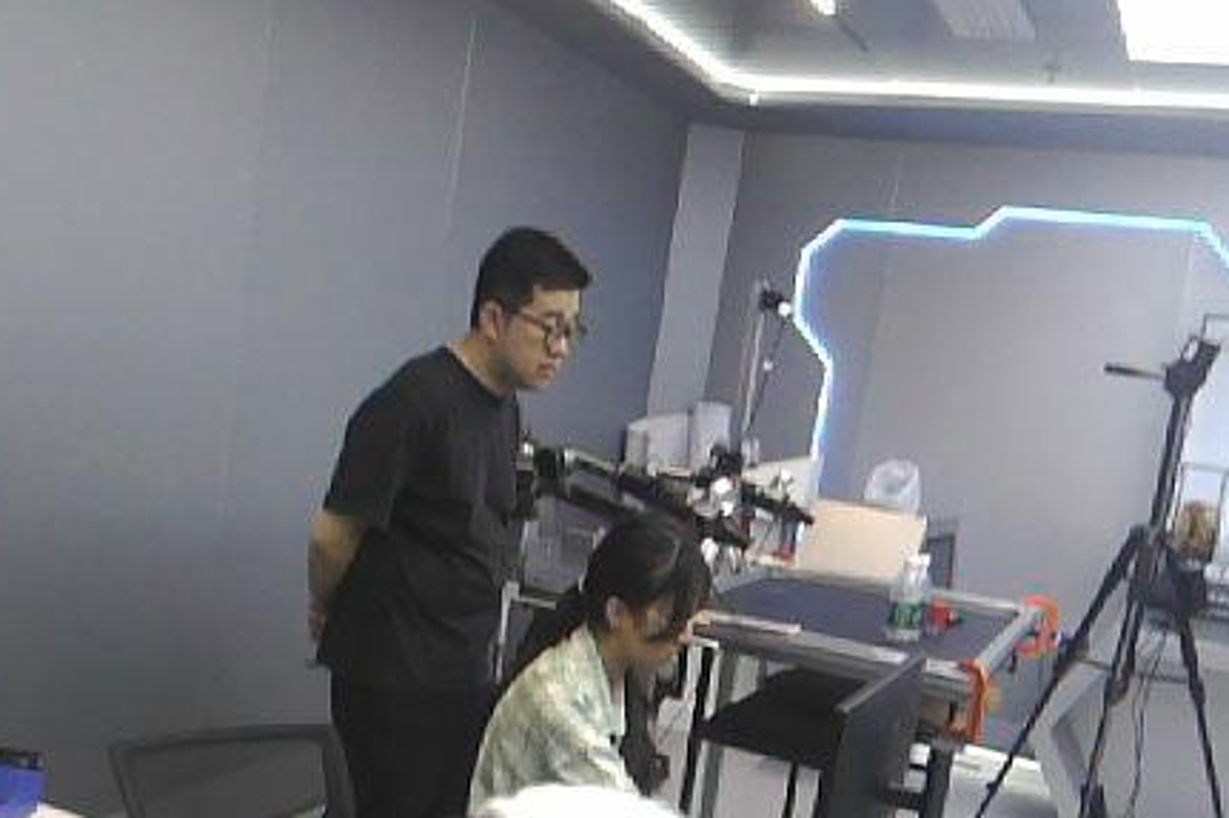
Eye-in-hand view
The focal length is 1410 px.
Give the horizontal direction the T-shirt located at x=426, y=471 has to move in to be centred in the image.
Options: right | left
right

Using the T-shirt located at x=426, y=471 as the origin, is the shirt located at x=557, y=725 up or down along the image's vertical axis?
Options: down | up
down

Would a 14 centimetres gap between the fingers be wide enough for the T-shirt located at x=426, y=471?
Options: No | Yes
No

